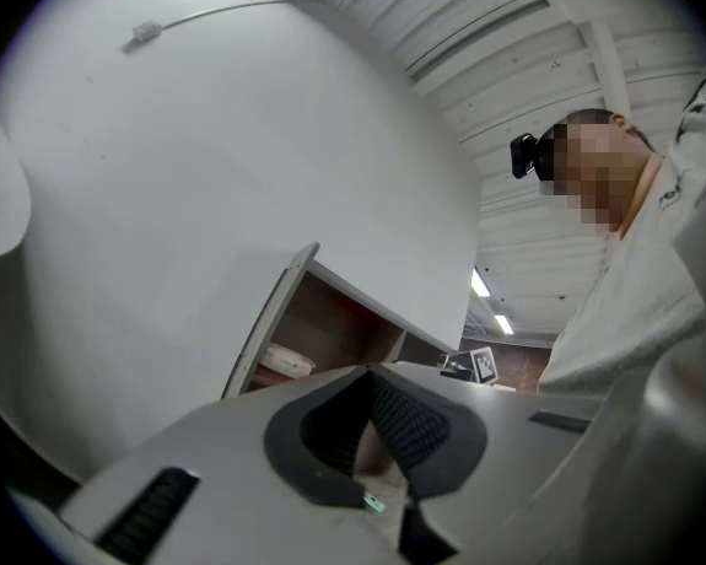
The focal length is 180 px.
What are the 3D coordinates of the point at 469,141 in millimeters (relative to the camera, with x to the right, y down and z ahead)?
(964, -1165, 1148)

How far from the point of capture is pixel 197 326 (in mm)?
319

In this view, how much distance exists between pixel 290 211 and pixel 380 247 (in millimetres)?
314

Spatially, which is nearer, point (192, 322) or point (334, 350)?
point (192, 322)

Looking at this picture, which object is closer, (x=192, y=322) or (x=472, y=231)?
(x=192, y=322)

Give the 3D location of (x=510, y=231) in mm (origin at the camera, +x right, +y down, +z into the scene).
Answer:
(1938, -621, 1825)

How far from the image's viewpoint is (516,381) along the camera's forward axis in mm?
4029

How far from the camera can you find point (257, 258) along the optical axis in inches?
15.72

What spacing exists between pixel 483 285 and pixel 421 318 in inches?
97.35

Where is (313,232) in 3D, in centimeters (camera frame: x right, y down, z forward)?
(-10.6, -13.4, 48.3)

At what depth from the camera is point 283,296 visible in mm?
318

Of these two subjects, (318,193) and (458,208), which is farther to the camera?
(458,208)

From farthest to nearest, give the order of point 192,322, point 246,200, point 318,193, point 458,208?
point 458,208 → point 318,193 → point 246,200 → point 192,322

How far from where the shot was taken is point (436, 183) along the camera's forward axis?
0.88 meters

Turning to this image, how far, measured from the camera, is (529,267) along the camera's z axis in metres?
2.18

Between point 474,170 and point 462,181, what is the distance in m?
0.47

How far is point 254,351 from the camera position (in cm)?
28.5

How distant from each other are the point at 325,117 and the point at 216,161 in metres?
0.40

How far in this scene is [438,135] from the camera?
3.158ft

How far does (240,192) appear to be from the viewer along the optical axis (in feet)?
1.22

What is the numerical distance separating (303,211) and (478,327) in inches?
241.41

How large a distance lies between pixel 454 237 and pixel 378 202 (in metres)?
0.59

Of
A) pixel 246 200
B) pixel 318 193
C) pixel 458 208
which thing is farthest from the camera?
pixel 458 208
